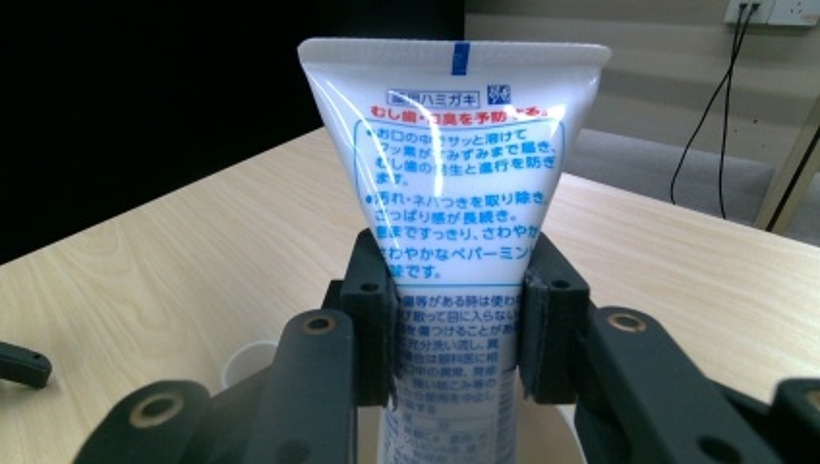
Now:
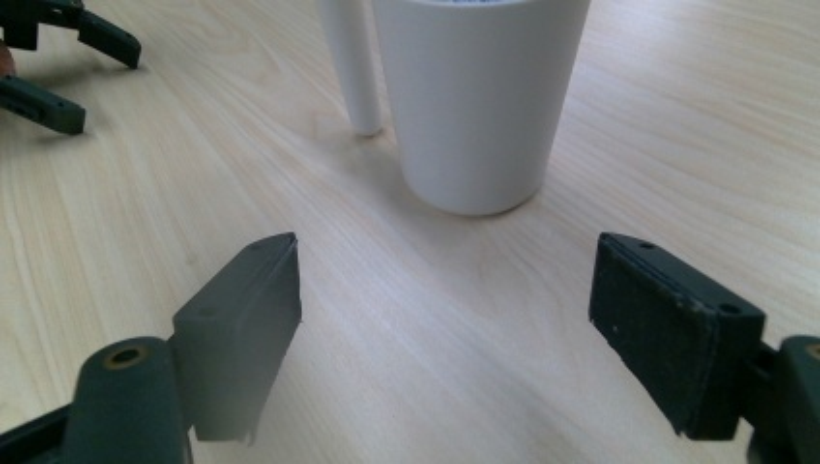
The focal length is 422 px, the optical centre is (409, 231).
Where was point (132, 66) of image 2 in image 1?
[37, 386]
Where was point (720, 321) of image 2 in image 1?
on the gripper
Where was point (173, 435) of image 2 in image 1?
on the gripper
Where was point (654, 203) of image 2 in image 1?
out of view
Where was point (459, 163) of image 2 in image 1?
out of view
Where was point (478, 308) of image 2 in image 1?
out of view
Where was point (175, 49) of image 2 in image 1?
[98, 347]
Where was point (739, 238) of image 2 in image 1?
out of view
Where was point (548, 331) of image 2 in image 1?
out of view
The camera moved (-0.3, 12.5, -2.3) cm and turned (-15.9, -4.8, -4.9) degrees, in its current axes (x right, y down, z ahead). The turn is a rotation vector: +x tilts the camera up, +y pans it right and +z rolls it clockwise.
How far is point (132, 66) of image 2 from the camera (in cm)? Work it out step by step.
Match in image 1: (37, 386)
Lens distortion: small
Without the rotation = (37, 386) rotated by (15.9, 4.8, 4.9) degrees = (105, 230)
Parallax in y = 230 − 66 = 164 px
Pixels from centre = 230 − 231 = -1 px
Depth = (focal length × move down − pixels from centre × move ahead) / parallax = (422 × 12.5 − (-1) × (-2.3)) / 164 = (5275 − 2.3) / 164 = 5272.7 / 164 = 32.2 cm
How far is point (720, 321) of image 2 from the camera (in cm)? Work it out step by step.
Match in image 1: it moves with the camera, so can't triangulate
Depth by eye ≈ 6.3 cm
